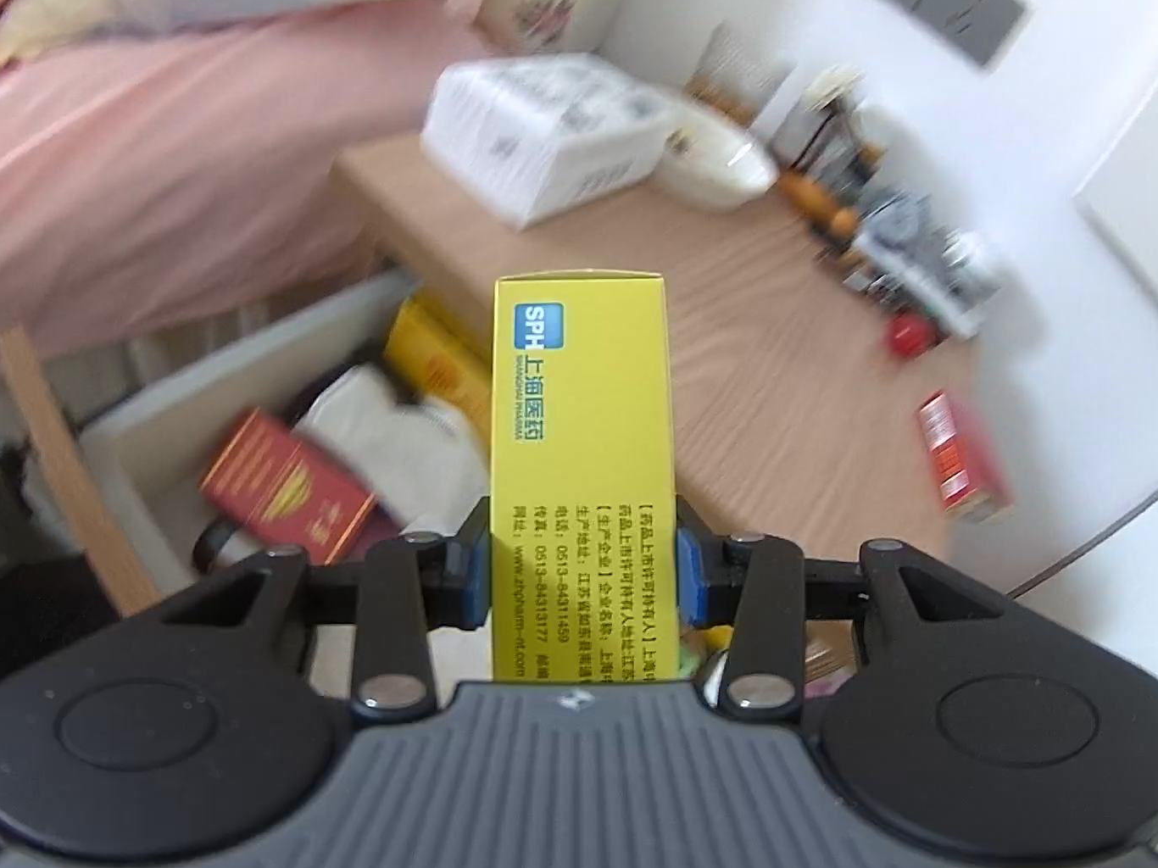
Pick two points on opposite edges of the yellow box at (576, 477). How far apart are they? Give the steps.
Physical size ≈ 3.6 cm
Edge pixels: (492, 480), (673, 474)
Size in the image = √((673 - 492)² + (480 - 474)²) = 181 px
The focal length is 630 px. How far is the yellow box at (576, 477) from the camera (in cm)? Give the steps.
Distance = focal length · physical size / size in the image = 630 · 3.6 / 181 = 12.5 cm
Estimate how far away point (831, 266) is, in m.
0.460
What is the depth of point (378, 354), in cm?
36.9
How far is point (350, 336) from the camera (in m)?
0.356
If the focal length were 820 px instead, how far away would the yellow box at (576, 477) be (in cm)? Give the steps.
Distance = focal length · physical size / size in the image = 820 · 3.6 / 181 = 16.3 cm
